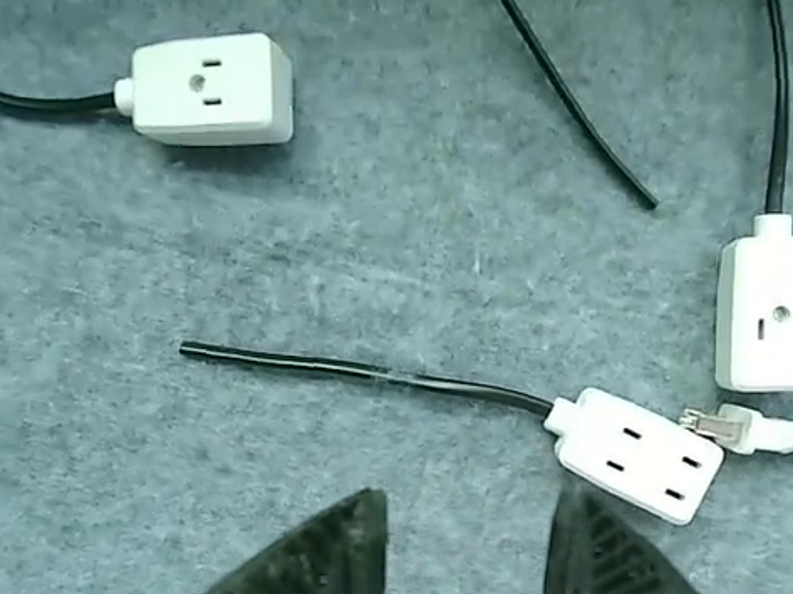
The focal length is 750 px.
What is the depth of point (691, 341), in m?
0.265
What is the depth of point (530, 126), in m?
0.261
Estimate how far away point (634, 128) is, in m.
0.260
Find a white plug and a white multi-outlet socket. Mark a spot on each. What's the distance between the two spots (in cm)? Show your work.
White plug: at (773, 277), depth ≈ 24.3 cm
White multi-outlet socket: at (616, 445), depth ≈ 25.0 cm
Gap in the image plane ≈ 7.3 cm
Depth gap = 25.0 - 24.3 = 0.7 cm
Straight-line distance = sqrt(gap in the image plane^2 + depth gap^2) = sqrt(7.3^2 + 0.7^2) = 7.3 cm
